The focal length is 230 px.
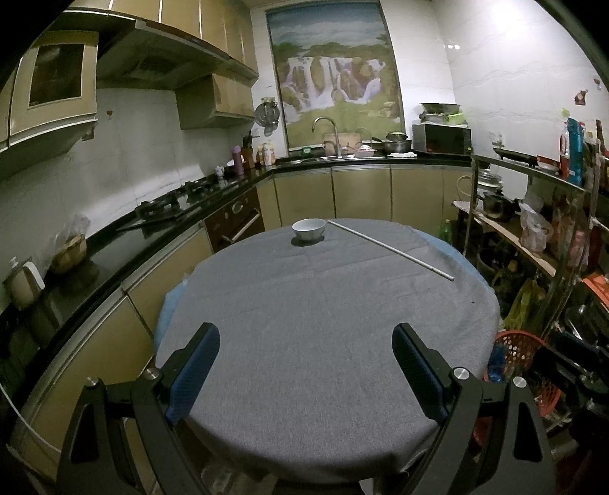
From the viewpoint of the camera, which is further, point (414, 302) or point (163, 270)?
point (163, 270)

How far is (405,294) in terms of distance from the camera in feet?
1.61

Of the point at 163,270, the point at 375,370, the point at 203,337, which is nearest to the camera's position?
the point at 203,337

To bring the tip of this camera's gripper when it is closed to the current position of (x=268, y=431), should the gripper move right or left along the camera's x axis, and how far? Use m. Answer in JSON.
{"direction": "left", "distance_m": 0.050}

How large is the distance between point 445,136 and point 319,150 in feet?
3.79

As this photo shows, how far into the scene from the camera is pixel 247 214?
1181 millimetres

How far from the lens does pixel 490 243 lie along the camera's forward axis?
3.638 ft

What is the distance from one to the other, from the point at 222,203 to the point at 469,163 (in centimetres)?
175.8

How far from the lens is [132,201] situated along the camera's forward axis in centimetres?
98.6

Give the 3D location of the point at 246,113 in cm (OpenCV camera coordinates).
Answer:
(-49.7, -128.7, 169.1)

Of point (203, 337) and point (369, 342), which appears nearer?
point (203, 337)

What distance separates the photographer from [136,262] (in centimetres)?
48.6

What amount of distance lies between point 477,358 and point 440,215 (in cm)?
156.0

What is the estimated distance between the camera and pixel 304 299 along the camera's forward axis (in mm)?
529

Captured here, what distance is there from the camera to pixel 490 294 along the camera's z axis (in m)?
0.41

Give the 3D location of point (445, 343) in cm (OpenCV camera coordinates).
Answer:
(25.7, 14.9, 34.9)

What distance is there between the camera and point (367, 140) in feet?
6.22

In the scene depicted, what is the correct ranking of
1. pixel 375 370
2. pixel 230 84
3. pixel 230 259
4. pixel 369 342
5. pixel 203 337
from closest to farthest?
1. pixel 203 337
2. pixel 375 370
3. pixel 369 342
4. pixel 230 259
5. pixel 230 84

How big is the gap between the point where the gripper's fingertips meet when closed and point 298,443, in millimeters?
244

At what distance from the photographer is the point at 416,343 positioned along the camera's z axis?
0.09 meters

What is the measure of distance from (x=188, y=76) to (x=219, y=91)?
0.28 m

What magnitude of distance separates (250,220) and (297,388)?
0.98 metres

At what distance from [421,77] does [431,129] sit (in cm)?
70.5

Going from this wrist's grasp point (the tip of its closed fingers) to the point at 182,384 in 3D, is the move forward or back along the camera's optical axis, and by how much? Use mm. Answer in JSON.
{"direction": "back", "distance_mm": 60}

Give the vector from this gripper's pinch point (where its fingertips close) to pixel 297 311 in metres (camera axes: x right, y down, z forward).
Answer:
(-0.012, 0.073, 0.365)

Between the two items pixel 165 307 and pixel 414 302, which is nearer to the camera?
pixel 414 302

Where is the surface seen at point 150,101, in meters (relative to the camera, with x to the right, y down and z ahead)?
(-0.959, -0.996, 0.959)
